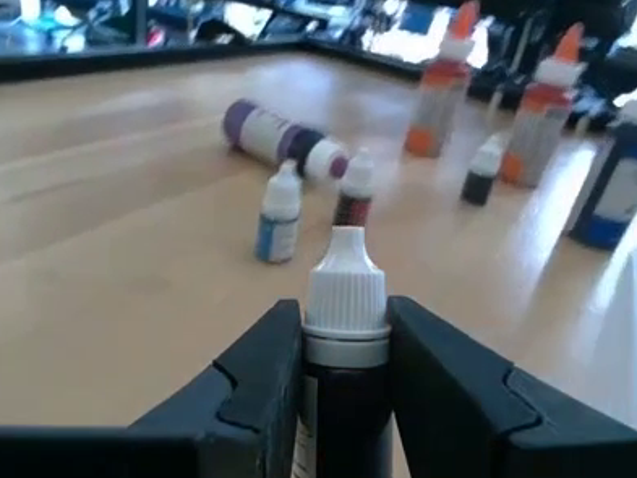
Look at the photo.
- depth reading for the white-capped dropper bottle at (346, 355): 9 centimetres
- point (346, 96) observed depth: 61 centimetres
- camera range to point (603, 300): 29 centimetres
